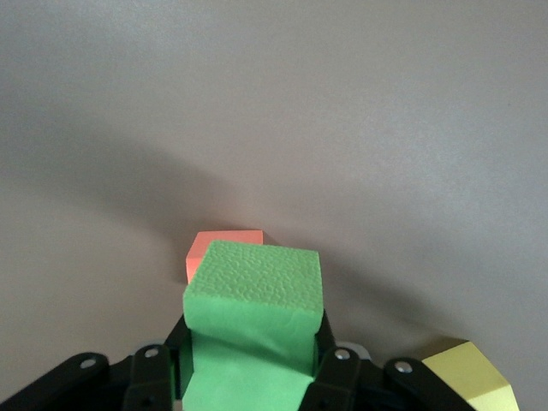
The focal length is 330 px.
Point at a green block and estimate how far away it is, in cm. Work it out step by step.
Position in the image: (253, 301)
Edge pixels: (188, 326), (318, 326)
Size in the image = 318 - 188 = 130 px
Physical size ≈ 5.4 cm
Depth = focal length · physical size / size in the image = 330 · 5.4 / 130 = 13.7 cm
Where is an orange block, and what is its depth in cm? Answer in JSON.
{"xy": [199, 244], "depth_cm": 28.8}
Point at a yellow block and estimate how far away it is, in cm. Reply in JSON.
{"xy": [461, 366], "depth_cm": 34.1}
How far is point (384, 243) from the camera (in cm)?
32.8
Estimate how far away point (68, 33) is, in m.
0.264
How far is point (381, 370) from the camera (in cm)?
11.4
